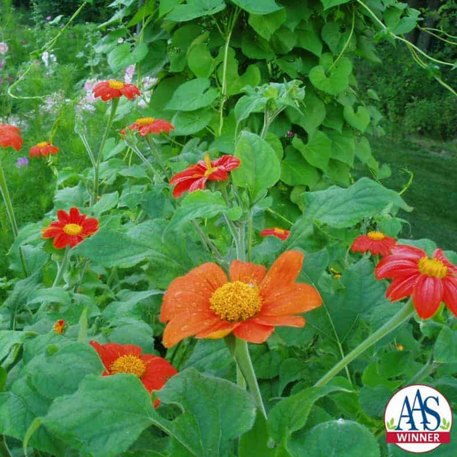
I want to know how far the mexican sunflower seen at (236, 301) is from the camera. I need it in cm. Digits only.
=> 44.0
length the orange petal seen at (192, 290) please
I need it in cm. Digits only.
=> 4.0
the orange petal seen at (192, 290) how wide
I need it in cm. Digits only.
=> 2.1
